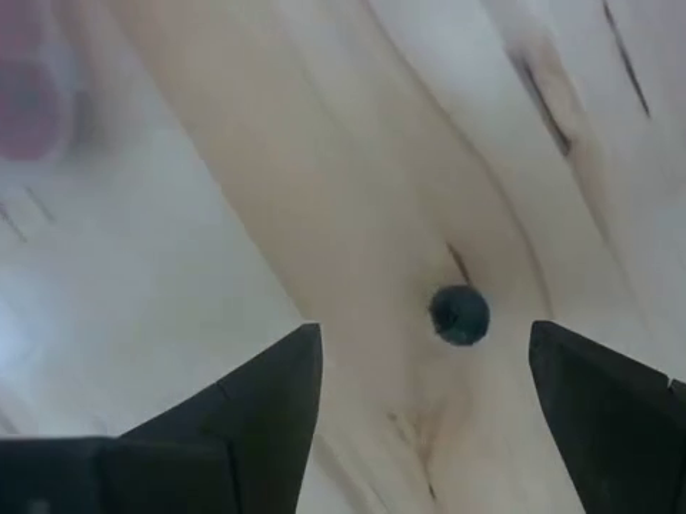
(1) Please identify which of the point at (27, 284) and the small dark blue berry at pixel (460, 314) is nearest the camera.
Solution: The small dark blue berry at pixel (460, 314).
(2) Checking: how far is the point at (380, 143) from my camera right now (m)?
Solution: 0.114 m.
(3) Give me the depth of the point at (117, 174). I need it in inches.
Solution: 4.9 in.
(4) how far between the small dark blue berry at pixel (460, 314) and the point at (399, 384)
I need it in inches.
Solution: 1.2 in.
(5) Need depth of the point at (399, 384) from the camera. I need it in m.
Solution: 0.130 m.
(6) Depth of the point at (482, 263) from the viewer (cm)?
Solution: 11.9 cm.
